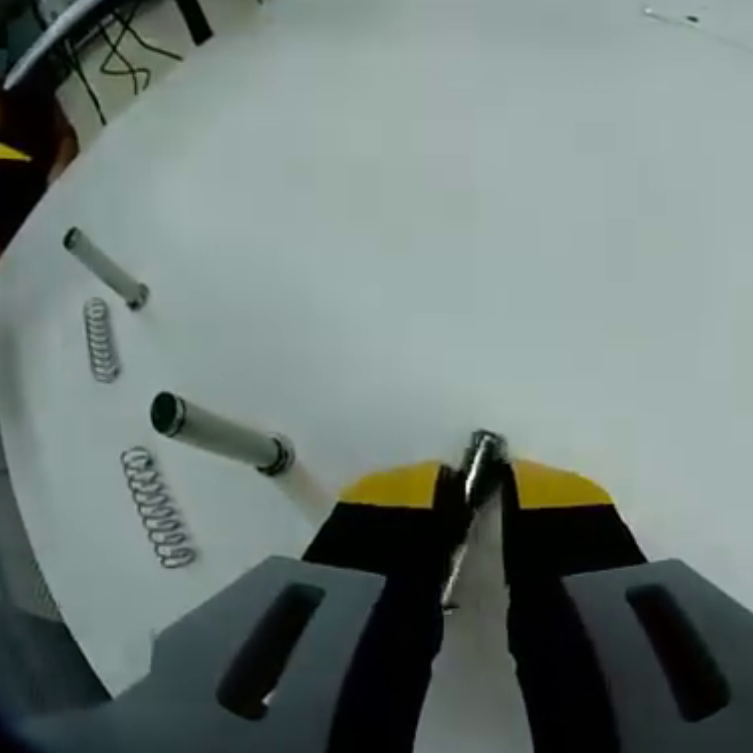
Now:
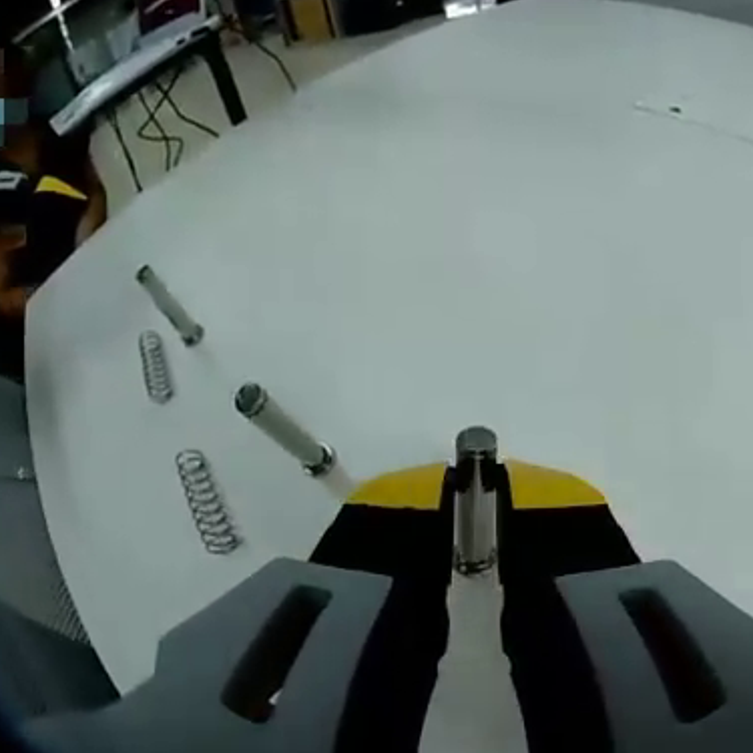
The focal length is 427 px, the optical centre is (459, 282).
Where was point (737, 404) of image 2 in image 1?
out of view
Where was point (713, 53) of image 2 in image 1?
out of view
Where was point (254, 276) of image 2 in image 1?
[201, 219]
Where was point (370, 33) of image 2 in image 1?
out of view
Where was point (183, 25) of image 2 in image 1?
out of view
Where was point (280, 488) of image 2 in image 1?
[233, 489]
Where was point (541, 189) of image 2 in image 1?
[538, 101]
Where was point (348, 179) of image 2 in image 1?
[309, 96]
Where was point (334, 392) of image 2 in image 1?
[287, 367]
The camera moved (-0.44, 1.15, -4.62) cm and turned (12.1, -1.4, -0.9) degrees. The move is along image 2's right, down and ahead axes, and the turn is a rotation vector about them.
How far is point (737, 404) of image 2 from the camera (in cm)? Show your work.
In image 1: out of view, so can't triangulate
Estimated depth ≈ 15.1 cm
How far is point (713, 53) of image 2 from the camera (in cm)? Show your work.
In image 1: out of view, so can't triangulate
Estimated depth ≈ 48.1 cm
